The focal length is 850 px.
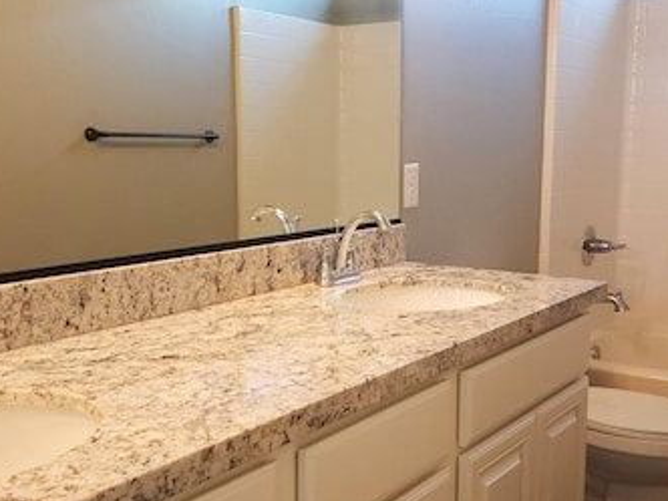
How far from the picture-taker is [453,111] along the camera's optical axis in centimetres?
236

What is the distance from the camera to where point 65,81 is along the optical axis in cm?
135

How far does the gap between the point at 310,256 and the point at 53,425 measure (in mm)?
918

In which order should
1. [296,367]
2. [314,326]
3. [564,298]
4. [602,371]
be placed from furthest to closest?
[602,371], [564,298], [314,326], [296,367]

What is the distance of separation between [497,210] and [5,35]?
1.67m

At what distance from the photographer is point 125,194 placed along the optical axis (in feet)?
4.88

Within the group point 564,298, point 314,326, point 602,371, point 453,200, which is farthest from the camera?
point 602,371

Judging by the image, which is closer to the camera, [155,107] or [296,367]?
[296,367]

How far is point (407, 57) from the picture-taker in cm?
215

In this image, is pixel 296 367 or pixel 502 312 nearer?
pixel 296 367

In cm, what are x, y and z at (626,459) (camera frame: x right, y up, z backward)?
(80, -57, -232)

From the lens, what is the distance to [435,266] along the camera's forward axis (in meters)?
2.20

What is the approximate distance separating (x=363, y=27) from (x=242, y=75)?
45cm

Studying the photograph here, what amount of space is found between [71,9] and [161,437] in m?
0.77

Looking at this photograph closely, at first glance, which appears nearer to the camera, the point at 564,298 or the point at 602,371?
the point at 564,298

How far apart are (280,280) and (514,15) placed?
4.19 feet

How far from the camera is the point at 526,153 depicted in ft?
9.01

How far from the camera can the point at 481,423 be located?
1512 millimetres

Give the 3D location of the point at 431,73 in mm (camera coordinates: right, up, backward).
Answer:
(258, 468, -2246)

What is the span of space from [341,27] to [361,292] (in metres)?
0.64

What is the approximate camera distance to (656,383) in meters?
2.83

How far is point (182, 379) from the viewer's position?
1144 mm

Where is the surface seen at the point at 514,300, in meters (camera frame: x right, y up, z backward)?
(0.37, -0.10, -1.75)
